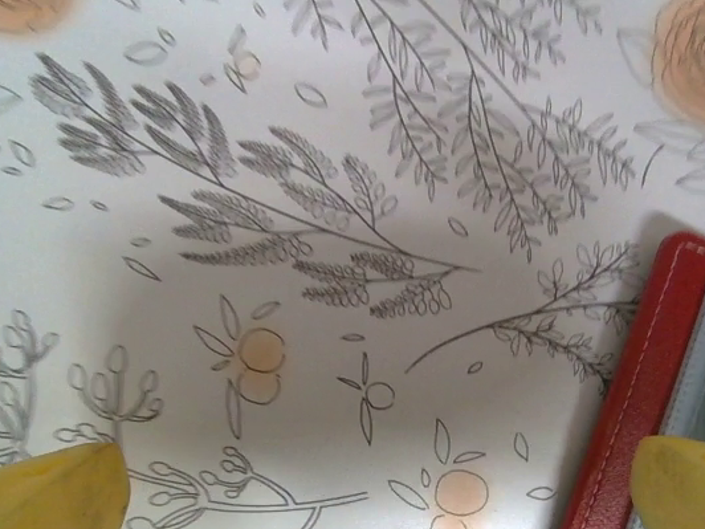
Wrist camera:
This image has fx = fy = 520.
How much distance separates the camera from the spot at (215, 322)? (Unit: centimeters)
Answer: 12.0 cm
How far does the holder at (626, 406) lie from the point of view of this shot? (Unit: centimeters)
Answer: 11.8 cm
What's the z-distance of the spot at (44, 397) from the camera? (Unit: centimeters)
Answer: 11.8 cm
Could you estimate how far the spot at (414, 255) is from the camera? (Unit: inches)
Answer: 4.9 in
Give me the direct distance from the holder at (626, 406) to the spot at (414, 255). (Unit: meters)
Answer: 0.062 m
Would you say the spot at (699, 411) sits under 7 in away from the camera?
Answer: Yes
